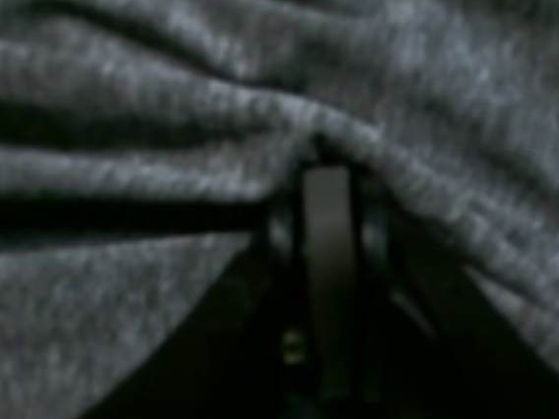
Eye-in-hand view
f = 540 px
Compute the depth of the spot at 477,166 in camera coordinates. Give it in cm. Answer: Around 10.4 cm.
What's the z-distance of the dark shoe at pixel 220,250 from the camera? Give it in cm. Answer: No dark shoe in this image.
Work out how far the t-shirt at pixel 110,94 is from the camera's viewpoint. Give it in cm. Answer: Around 11.1 cm.
